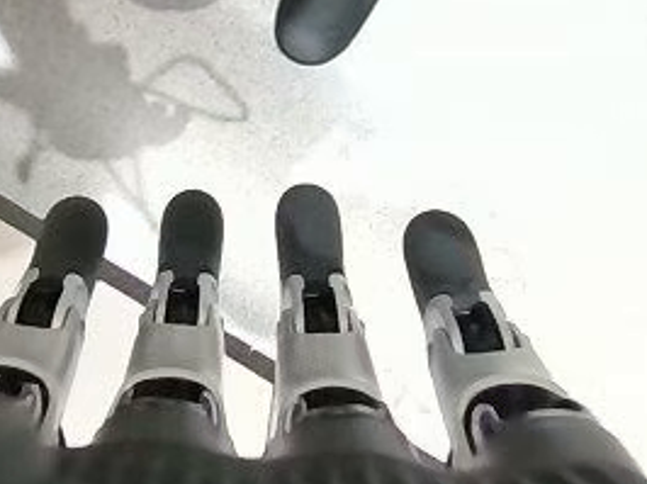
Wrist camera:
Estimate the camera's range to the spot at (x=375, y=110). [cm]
59.5
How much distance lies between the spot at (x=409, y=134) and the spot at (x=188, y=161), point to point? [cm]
18.0
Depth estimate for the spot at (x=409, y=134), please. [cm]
60.1
